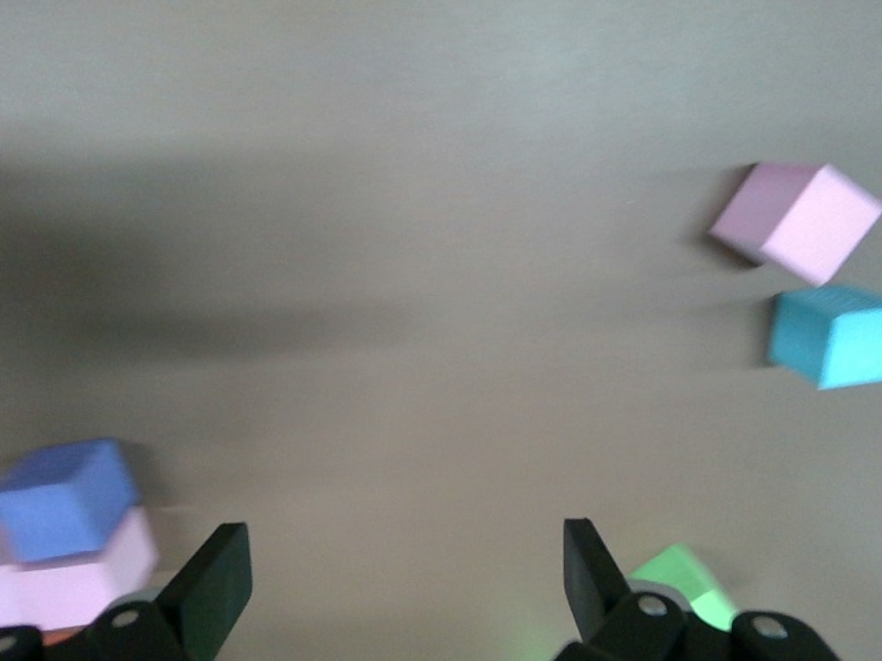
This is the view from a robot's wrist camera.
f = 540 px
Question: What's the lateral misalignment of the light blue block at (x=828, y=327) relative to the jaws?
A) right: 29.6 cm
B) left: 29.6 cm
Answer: A

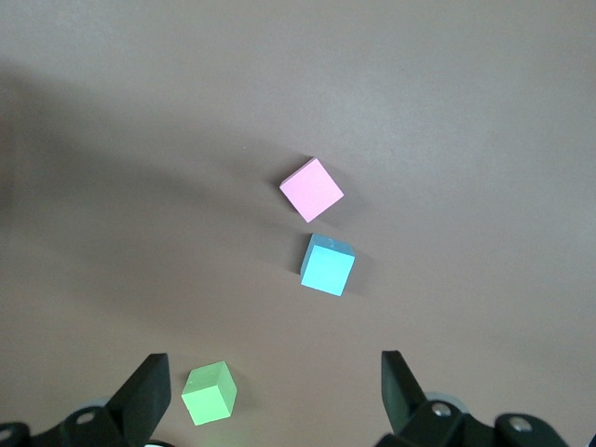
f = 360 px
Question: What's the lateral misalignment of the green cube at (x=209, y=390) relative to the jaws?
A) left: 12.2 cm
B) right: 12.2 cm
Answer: A

